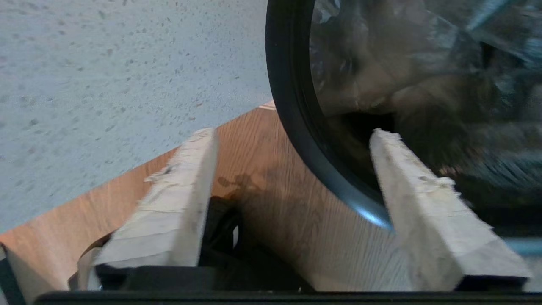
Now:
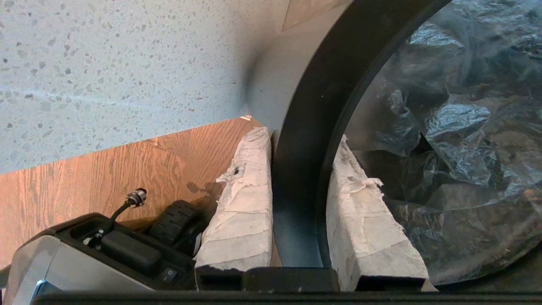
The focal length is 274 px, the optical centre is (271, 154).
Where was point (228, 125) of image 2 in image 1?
[246, 117]
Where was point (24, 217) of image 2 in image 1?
[88, 224]
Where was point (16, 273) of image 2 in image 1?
[82, 280]
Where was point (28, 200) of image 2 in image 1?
[87, 208]
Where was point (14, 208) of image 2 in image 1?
[79, 216]
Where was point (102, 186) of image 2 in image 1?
[143, 190]
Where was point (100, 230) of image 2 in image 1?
hidden
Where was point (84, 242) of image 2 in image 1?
hidden
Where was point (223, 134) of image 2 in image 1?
[243, 126]
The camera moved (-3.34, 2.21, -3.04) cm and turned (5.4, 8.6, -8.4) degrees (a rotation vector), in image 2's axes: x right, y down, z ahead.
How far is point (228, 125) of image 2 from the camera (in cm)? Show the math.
Same point in image 1: (246, 117)
Lens distortion: small
Corrected for the turn = (246, 117) rotated by (-5.4, -8.6, 8.4) degrees = (208, 136)
Disparity in x = 208 - 228 = -20 px
Pixels from centre = 208 - 271 = -63 px
Depth = (focal length · move right - pixels from centre · move ahead) / disparity = (274 · (-3.34) - (-63) · (-3.04)) / (-20) = (-915.16 - 191.52) / (-20) = -1106.68 / (-20) = 55.3 cm
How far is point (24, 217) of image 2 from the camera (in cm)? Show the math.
Same point in image 1: (88, 224)
Lens distortion: small
Corrected for the turn = (88, 224) rotated by (-5.4, -8.6, 8.4) degrees = (3, 228)
Disparity in x = 3 - 24 = -21 px
Pixels from centre = 3 - 271 = -268 px
Depth = (focal length · move right - pixels from centre · move ahead) / disparity = (274 · (-3.34) - (-268) · (-3.04)) / (-21) = (-915.16 - 814.72) / (-21) = -1729.88 / (-21) = 82.4 cm
